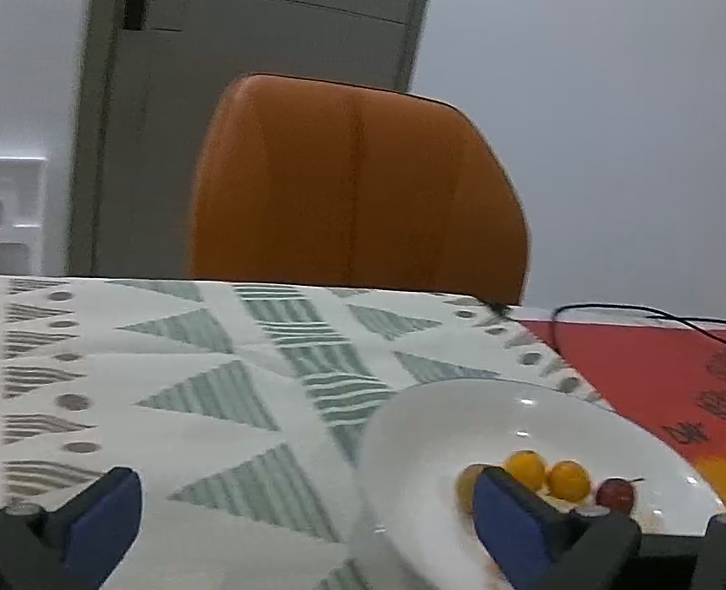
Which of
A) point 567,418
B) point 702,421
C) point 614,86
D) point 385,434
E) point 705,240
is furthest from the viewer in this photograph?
point 614,86

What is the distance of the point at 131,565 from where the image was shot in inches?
9.44

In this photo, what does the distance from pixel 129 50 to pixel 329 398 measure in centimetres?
139.2

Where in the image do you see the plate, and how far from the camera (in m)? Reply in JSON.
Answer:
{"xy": [430, 440], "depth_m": 0.340}

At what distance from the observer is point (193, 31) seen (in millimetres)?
1515

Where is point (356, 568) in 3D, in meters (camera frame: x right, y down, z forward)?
(-0.002, 0.122, 0.270)

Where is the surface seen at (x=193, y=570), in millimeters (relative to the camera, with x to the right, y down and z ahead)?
(-70, 115, 245)

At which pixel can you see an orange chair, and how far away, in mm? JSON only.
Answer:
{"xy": [360, 179], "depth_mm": 844}

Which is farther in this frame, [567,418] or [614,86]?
[614,86]

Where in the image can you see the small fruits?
(525, 466)

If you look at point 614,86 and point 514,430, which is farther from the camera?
point 614,86

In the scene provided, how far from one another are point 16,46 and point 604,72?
1.345 metres

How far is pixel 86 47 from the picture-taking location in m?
1.423

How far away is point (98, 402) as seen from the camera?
0.335m

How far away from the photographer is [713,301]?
91.4 cm

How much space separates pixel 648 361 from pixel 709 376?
7.3 centimetres

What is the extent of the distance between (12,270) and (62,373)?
1.397 meters

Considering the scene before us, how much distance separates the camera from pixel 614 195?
111.6 cm

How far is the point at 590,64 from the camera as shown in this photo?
45.37 inches

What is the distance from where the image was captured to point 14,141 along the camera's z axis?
1.440 m
